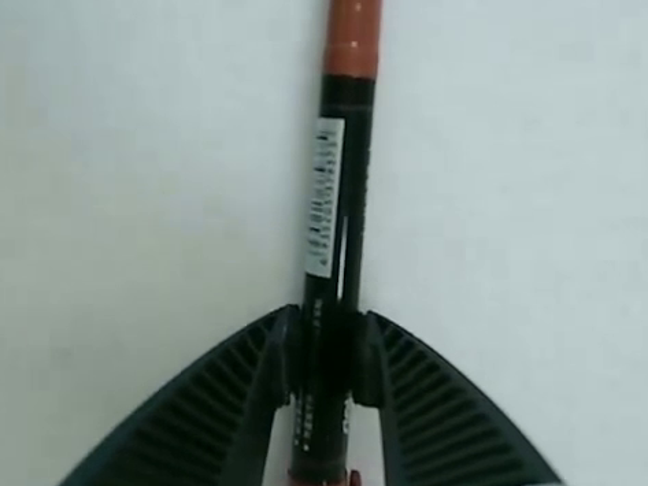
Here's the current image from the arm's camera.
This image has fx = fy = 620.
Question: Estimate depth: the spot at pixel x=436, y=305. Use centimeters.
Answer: 15.1

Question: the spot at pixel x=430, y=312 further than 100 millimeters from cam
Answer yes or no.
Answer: Yes.

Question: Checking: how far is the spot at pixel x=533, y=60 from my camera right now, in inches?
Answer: 5.5

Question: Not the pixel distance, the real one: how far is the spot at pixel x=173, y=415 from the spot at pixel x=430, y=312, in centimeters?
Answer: 7.1

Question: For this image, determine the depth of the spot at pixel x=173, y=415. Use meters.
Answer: 0.102

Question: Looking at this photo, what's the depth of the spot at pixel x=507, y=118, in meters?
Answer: 0.142

